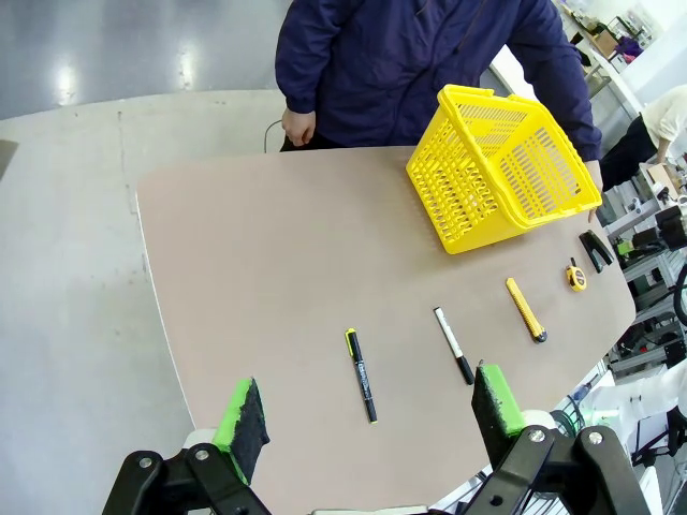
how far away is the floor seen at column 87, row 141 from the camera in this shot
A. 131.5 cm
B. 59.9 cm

A. 131.5 cm

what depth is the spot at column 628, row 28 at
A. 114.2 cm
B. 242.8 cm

B. 242.8 cm

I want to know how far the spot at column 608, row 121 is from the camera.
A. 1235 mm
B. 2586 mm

B. 2586 mm

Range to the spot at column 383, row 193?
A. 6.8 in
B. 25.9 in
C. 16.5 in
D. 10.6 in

B. 25.9 in

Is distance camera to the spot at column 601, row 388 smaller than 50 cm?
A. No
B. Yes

A. No

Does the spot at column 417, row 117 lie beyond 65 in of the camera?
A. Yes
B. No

B. No

